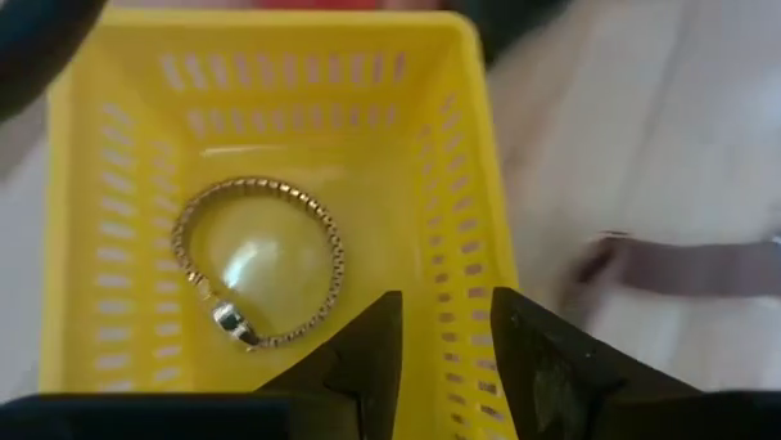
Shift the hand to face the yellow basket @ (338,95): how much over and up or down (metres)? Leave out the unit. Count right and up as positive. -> -0.037, +0.052
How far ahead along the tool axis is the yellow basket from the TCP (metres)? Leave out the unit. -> 0.057
